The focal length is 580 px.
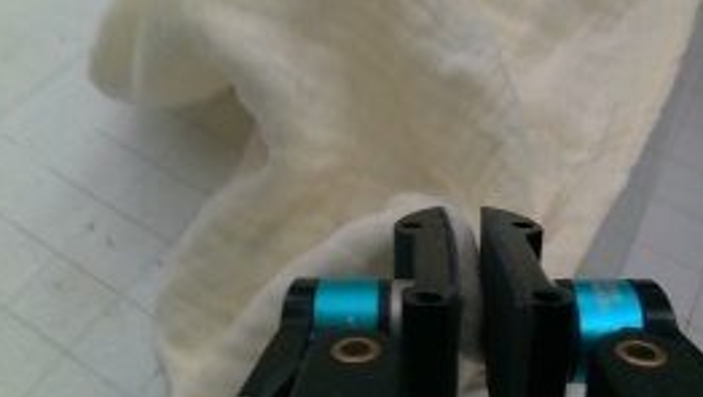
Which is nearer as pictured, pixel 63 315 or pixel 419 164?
pixel 419 164

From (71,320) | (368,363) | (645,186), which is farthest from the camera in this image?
(645,186)

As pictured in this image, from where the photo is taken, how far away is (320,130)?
147 mm

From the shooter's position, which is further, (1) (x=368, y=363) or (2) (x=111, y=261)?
(2) (x=111, y=261)

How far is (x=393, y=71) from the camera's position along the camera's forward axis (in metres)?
0.142

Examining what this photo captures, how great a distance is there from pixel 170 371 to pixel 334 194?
0.202 feet

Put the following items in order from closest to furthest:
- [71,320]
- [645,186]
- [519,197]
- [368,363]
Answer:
[368,363] < [519,197] < [71,320] < [645,186]

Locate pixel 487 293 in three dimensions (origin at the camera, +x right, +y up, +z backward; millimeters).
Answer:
(23, -16, -95)

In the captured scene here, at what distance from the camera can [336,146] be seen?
0.492 feet

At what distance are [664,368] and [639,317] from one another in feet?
0.042

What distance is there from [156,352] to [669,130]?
18.5 centimetres

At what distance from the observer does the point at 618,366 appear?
64mm

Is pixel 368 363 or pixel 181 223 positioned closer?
pixel 368 363

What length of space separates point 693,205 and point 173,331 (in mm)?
167

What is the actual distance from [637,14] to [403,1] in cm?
9.4

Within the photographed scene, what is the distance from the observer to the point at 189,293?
157mm

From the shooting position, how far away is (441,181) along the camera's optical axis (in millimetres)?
143

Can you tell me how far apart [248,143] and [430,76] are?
80 millimetres

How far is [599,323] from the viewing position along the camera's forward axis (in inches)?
2.94

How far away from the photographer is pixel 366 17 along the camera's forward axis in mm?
141

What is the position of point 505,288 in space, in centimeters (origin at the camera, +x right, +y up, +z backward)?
(2.3, -1.3, -8.3)

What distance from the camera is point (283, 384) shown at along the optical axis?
0.231 ft

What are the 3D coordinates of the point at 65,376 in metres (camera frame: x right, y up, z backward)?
(-0.074, -0.046, -0.155)
